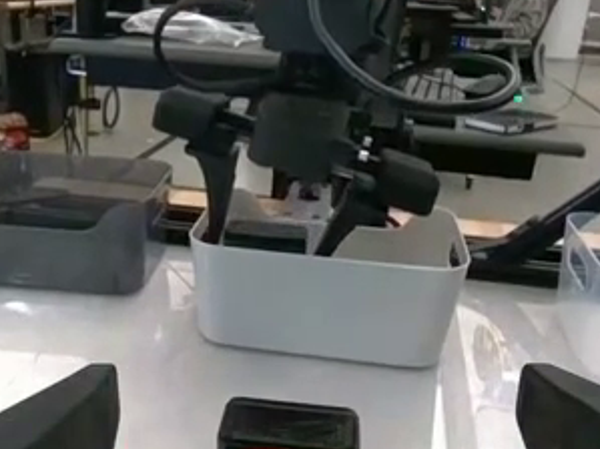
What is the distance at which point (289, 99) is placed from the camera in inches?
14.67

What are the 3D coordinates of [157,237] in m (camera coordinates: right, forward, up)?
(-0.127, 0.570, -0.012)

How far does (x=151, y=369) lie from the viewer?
0.431m

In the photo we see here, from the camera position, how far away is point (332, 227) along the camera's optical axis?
430 millimetres

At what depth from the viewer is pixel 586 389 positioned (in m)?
0.094

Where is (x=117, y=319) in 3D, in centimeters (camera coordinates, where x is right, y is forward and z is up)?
(-14.1, 48.8, -7.3)

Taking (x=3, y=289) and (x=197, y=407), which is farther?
(x=3, y=289)

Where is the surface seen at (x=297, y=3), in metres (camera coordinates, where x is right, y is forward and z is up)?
(-0.002, 0.331, 0.109)

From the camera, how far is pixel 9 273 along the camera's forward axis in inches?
20.22

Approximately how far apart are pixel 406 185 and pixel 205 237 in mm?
153

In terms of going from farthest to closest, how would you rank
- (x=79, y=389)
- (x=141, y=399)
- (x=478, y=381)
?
(x=478, y=381)
(x=141, y=399)
(x=79, y=389)

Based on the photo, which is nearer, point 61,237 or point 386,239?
point 61,237

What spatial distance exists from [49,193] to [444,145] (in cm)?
53.9

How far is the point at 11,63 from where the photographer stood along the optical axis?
345.9cm

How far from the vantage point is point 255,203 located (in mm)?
541

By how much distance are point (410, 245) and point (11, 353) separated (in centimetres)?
32.3

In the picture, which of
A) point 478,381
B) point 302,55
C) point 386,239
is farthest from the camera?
point 386,239

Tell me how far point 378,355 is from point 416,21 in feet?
10.524

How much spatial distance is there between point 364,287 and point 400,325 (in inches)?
1.51

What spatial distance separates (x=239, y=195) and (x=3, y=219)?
9.72 inches

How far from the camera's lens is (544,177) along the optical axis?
962 mm

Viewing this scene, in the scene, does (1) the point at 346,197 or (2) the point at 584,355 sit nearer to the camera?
(1) the point at 346,197

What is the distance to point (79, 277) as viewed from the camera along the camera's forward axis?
0.514m
